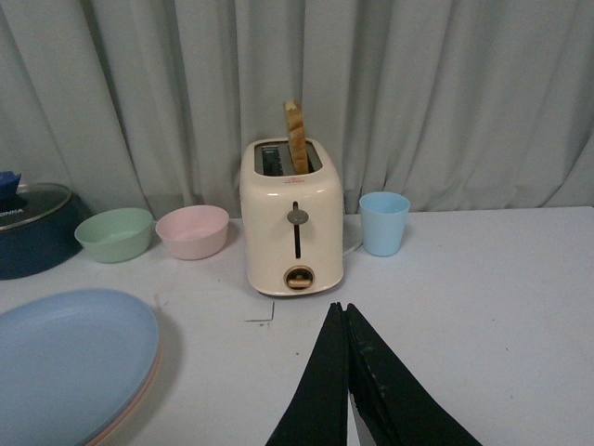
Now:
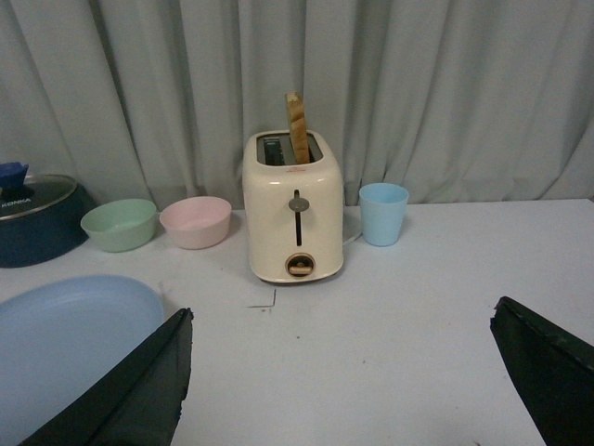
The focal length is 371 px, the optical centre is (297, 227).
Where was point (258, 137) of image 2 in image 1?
[256, 146]
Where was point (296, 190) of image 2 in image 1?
[295, 202]
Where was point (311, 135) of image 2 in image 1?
[310, 143]
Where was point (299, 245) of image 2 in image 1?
[298, 258]
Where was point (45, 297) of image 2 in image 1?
[37, 312]
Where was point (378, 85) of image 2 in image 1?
[378, 92]
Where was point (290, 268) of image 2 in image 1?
[288, 281]
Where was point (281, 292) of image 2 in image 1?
[280, 305]
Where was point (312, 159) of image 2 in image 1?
[311, 169]
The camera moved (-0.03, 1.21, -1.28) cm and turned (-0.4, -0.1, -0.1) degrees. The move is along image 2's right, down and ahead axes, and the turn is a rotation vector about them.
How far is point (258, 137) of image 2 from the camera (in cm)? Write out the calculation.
Same point in image 1: (256, 146)
Lens distortion: small
Without the rotation = (256, 146) rotated by (0.4, 0.1, 0.1) degrees = (257, 143)
Parallax in y = 143 - 137 = 6 px, too small to triangulate
Depth: about 60.5 cm
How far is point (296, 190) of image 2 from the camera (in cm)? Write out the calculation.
Same point in image 1: (295, 202)
Lens distortion: small
Without the rotation = (295, 202) rotated by (0.4, 0.1, 0.1) degrees = (296, 199)
Parallax in y = 199 - 190 = 9 px, too small to triangulate
Depth: about 44.1 cm
